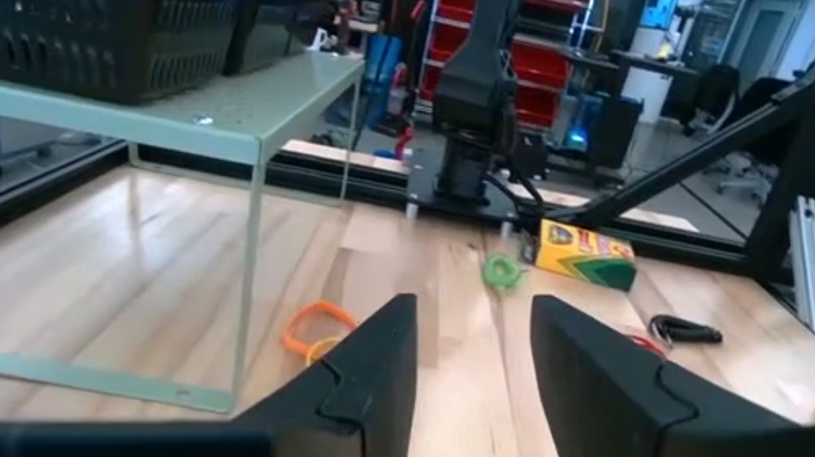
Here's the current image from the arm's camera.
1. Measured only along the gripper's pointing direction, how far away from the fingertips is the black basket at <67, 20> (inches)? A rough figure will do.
Close to 5 inches.
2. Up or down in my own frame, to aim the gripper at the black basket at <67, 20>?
Move up.
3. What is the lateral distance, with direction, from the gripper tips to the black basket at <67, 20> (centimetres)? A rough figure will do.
Close to 15 centimetres left.
